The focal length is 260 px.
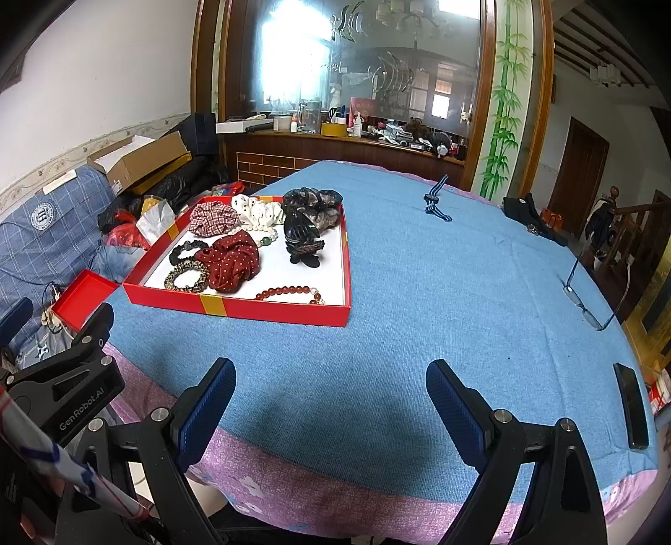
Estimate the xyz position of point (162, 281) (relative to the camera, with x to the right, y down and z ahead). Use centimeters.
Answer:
(-21.5, -1.0, 27.8)

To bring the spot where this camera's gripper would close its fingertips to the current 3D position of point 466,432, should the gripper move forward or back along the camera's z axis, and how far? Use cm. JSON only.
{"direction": "back", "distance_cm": 6.2}

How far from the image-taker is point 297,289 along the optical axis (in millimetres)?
288

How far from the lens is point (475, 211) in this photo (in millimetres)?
613

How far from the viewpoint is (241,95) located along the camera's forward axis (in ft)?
3.551

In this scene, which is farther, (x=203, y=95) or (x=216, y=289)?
(x=203, y=95)

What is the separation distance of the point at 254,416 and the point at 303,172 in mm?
695

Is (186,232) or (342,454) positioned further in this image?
(186,232)

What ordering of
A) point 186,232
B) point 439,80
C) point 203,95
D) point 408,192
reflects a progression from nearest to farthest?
point 186,232
point 408,192
point 439,80
point 203,95

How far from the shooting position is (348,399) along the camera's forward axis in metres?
0.197

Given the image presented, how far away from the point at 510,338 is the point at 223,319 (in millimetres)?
336

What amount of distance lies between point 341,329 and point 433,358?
9.9 cm

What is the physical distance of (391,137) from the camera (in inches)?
35.85

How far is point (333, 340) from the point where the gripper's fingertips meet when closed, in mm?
119

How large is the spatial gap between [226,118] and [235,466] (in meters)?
1.507

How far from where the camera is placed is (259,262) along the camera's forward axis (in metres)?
0.325

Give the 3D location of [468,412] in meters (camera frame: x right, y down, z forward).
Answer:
(0.046, 0.041, 0.069)

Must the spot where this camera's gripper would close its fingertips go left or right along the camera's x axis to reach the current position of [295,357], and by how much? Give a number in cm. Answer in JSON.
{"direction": "left", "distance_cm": 3.4}

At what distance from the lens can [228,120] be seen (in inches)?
41.49

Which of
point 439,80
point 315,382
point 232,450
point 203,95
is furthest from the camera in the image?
point 203,95

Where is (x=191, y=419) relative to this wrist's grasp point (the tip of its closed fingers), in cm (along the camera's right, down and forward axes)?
(-4.5, 0.5, -6.4)

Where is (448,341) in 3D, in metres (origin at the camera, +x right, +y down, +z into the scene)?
(0.127, 0.056, 0.255)

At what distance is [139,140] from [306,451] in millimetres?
1592

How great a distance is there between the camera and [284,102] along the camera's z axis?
1.094 metres

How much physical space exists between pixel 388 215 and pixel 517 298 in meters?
0.295

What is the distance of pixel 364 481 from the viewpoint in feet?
0.468
